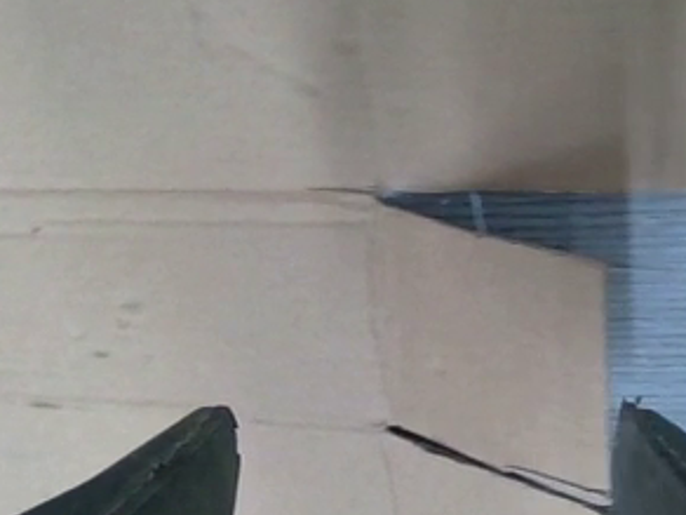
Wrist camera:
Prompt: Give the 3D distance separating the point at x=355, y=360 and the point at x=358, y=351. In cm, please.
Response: Approx. 0.3 cm

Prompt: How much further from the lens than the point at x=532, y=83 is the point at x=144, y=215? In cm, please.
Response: Approx. 4.3 cm

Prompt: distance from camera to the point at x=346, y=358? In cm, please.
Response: Approx. 22.3 cm

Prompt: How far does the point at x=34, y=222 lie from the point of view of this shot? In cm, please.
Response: Approx. 22.9 cm

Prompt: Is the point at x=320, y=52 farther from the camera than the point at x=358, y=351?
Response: No

